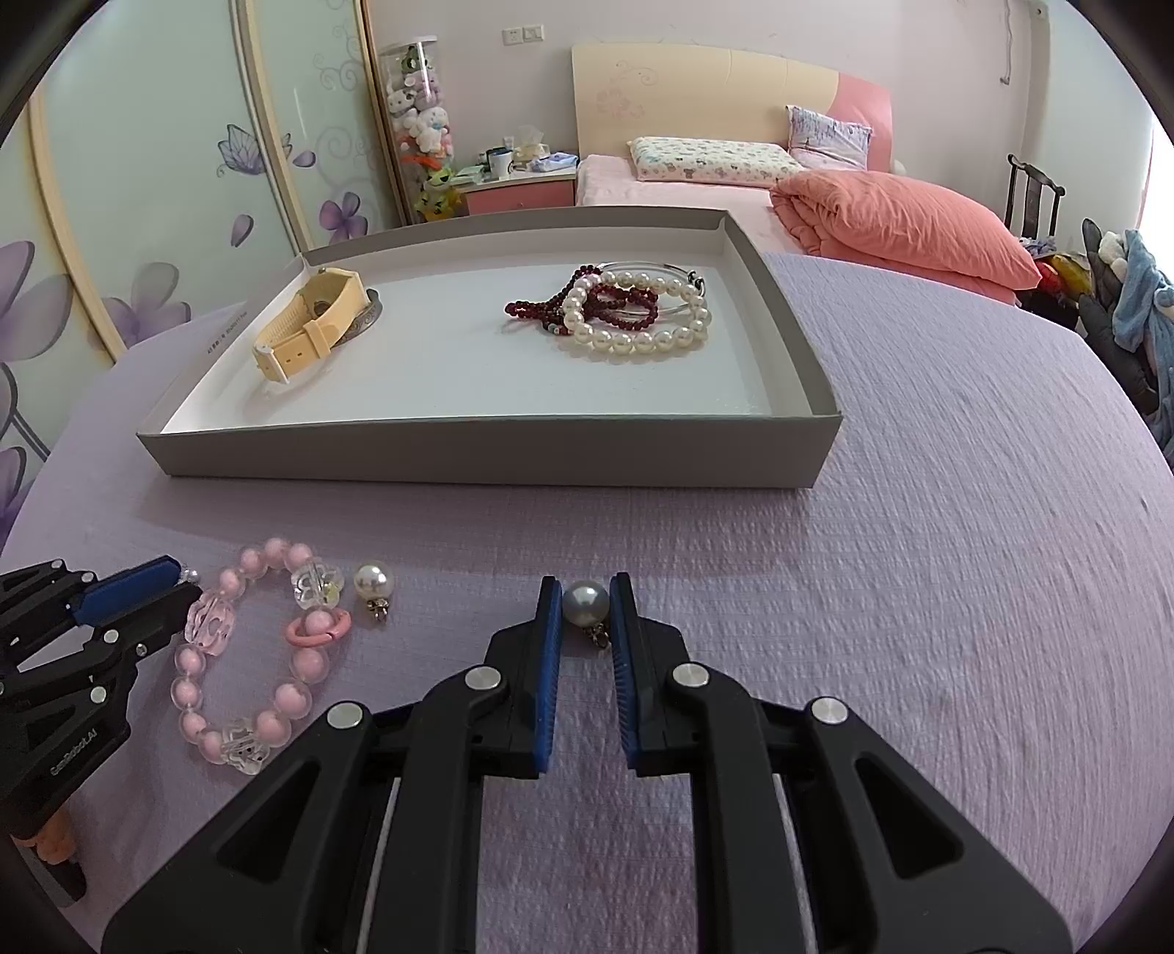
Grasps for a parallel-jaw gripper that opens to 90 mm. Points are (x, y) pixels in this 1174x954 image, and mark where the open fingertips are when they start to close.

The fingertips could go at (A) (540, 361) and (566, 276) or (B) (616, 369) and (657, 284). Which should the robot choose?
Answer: B

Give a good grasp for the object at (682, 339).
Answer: [[547, 318], [726, 324]]

